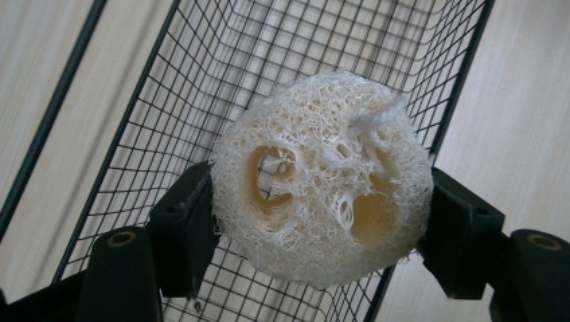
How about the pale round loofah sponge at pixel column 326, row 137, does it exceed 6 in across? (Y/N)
N
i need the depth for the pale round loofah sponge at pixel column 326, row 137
78 mm
